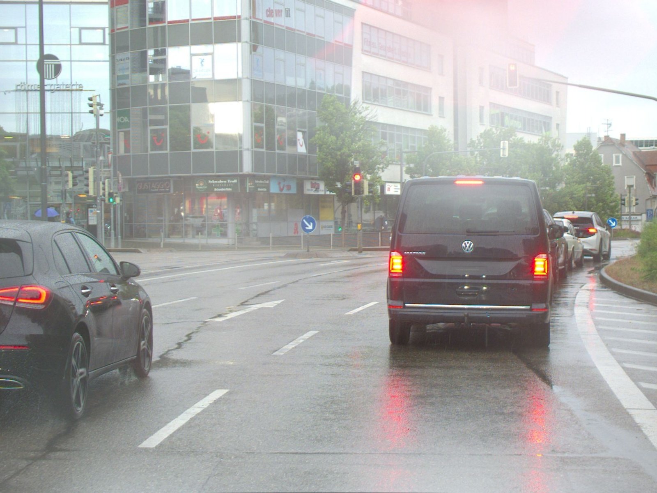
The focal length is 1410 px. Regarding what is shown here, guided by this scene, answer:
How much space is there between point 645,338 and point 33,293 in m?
9.98

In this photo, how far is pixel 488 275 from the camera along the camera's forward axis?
50.7 feet

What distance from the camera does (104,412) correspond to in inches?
408

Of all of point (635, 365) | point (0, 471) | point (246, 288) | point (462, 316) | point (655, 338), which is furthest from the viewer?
point (246, 288)

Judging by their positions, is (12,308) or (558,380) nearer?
(12,308)

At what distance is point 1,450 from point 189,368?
176 inches

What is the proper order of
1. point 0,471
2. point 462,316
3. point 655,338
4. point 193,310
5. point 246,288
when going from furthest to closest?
1. point 246,288
2. point 193,310
3. point 655,338
4. point 462,316
5. point 0,471

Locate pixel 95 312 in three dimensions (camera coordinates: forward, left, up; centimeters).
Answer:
(936, 156, -44)

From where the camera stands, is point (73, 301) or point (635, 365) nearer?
point (73, 301)

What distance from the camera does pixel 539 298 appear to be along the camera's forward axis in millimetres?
15376

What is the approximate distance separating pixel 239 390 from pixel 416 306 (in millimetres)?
3996

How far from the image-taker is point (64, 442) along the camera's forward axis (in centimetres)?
924

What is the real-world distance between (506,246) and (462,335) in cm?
108

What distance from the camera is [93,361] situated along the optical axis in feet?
30.8

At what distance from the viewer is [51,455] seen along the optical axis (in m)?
9.04

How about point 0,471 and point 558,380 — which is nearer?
point 0,471

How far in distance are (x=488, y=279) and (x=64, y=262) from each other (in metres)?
6.96

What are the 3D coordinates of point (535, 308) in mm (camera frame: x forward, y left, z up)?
(15360, -2256, -670)

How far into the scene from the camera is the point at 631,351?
50.7 ft

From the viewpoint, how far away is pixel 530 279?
15.3 meters

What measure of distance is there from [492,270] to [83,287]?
688 centimetres

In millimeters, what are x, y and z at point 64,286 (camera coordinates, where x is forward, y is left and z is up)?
(9283, 1744, -263)

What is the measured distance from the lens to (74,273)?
31.9 feet
